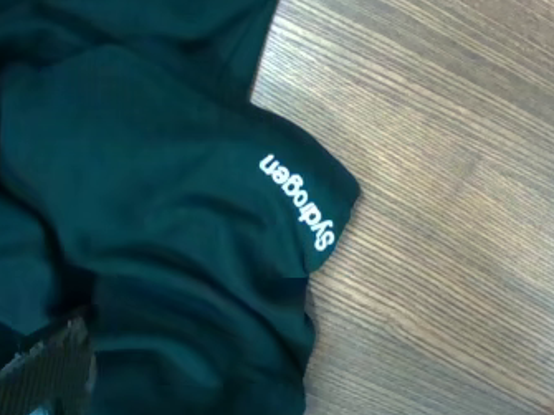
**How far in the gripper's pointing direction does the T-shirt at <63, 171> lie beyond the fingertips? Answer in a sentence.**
Along the tool axis, the T-shirt at <63, 171> sits beyond the tool tip by 0.104 m.

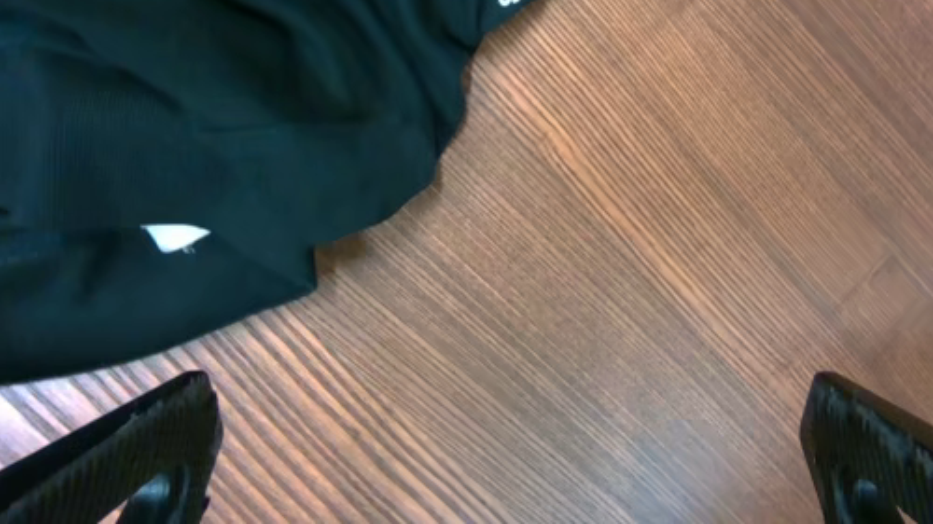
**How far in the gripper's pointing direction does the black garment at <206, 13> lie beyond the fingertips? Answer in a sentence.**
Along the tool axis, the black garment at <206, 13> sits beyond the tool tip by 0.121 m.

